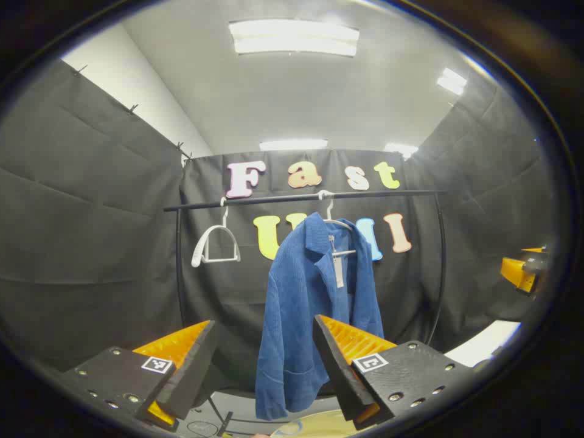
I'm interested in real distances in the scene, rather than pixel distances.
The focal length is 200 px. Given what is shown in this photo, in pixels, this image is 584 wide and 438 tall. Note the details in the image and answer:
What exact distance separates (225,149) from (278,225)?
7.753 ft

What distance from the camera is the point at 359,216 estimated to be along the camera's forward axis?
1234 mm

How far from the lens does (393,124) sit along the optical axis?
2354 millimetres

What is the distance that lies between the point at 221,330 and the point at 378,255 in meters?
1.051

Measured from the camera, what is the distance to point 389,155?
4.927ft

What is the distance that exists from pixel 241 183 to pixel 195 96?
1470 millimetres

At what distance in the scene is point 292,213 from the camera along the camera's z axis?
1.239 meters

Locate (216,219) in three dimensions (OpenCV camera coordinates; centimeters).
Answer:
(-47.1, 0.6, 116.0)

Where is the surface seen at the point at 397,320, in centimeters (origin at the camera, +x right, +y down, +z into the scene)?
(77.7, 78.3, 103.4)

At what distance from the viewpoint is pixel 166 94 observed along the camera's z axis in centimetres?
124.0

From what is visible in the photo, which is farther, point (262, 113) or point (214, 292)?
point (262, 113)

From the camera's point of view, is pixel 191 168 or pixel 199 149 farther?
pixel 199 149

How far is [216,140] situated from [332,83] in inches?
75.35

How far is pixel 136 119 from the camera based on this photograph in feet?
2.411

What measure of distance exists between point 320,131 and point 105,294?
3.115 meters

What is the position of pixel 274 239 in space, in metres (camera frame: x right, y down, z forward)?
(-0.102, 0.140, 1.160)

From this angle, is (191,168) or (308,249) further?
(191,168)

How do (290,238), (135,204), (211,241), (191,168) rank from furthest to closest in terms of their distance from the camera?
(191,168) > (211,241) > (135,204) > (290,238)

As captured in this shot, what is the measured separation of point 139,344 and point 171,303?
364mm

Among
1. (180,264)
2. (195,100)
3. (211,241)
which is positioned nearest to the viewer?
(180,264)

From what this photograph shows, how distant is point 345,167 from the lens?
4.616 ft

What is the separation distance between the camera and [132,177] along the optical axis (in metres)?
0.750

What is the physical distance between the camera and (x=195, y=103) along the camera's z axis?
1660 mm
